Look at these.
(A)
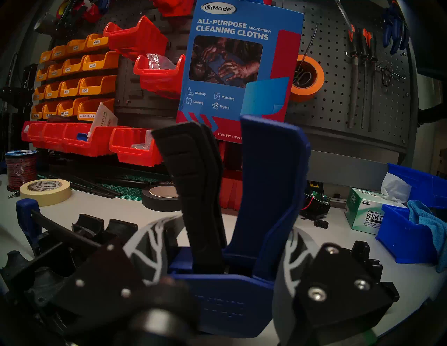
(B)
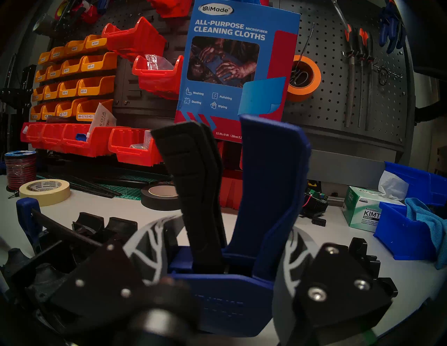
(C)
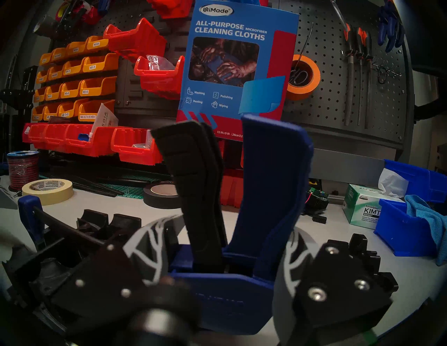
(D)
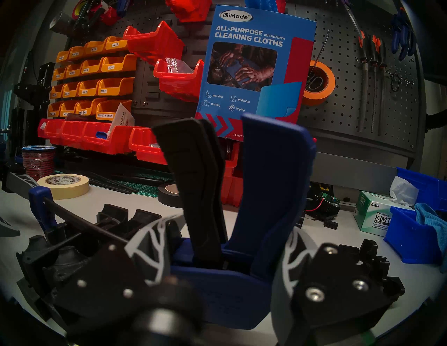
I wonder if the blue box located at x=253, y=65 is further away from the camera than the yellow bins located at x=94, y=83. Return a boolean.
False
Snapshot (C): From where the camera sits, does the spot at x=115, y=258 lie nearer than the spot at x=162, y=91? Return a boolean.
True
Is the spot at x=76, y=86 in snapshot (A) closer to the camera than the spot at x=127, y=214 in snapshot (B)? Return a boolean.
False
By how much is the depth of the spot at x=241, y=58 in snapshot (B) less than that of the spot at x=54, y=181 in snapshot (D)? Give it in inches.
3.0 inches.
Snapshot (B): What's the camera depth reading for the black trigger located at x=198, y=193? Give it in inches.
3.5 inches.
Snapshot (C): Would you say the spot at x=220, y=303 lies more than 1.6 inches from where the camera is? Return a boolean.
True
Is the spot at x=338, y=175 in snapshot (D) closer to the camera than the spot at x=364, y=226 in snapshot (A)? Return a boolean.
False
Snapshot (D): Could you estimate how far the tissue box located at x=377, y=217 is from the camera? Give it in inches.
12.6 inches.
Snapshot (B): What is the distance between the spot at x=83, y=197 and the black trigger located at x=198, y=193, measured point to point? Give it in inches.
15.2 inches.
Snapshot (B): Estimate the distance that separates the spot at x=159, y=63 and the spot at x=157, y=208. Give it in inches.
12.8 inches.
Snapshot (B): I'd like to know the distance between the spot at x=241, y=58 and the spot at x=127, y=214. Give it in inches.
13.2 inches.
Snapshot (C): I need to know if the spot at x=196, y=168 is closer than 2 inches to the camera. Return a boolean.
False
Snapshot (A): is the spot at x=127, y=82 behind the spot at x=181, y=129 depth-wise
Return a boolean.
True
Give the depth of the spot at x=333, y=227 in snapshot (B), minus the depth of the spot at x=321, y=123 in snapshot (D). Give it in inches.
-4.2 inches.
